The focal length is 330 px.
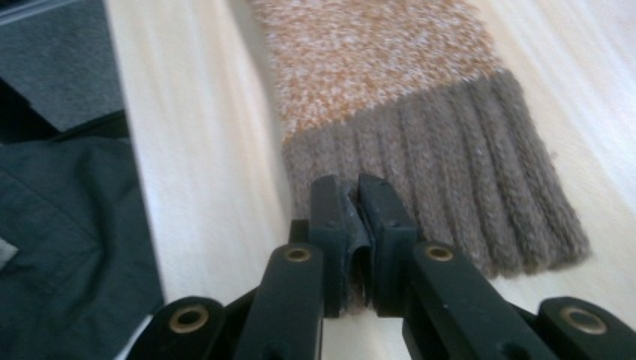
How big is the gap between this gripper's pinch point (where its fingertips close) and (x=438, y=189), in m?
0.037

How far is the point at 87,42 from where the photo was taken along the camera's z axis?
93.2cm

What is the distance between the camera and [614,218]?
0.134 meters

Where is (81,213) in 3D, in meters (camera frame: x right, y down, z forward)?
(-0.161, 0.023, 0.221)

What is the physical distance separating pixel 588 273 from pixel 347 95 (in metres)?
0.122

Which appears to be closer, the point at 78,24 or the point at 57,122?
the point at 57,122

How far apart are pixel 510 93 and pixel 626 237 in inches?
2.92

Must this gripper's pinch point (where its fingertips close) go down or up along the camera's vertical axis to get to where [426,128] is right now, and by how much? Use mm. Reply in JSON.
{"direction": "up", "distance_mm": 28}

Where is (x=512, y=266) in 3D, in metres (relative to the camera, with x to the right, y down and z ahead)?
(0.072, 0.032, 0.119)

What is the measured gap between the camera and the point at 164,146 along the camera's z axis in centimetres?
15.0

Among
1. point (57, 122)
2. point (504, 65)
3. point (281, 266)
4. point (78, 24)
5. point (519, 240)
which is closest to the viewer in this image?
point (281, 266)

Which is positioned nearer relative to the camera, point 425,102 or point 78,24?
point 425,102

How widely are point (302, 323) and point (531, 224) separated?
113mm

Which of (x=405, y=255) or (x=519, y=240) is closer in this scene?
(x=405, y=255)

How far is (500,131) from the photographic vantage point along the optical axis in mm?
127

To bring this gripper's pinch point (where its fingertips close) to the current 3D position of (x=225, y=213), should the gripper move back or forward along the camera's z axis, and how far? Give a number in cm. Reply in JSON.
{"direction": "forward", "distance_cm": 2.8}

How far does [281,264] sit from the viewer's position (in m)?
0.068

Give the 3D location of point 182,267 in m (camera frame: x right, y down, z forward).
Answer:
(-0.056, 0.036, 0.134)

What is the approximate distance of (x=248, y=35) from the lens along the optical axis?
0.546 ft

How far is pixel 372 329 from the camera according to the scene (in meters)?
0.125

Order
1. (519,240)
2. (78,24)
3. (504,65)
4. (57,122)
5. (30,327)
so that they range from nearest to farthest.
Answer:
1. (519,240)
2. (504,65)
3. (30,327)
4. (57,122)
5. (78,24)

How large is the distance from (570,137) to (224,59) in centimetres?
16.6

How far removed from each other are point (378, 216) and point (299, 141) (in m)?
0.066

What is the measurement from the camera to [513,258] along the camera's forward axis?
12.1 cm

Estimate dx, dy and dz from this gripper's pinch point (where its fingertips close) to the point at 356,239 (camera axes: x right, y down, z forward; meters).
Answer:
(0.001, 0.009, -0.026)

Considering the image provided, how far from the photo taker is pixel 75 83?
89.4 cm

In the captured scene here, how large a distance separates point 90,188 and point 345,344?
20.8 centimetres
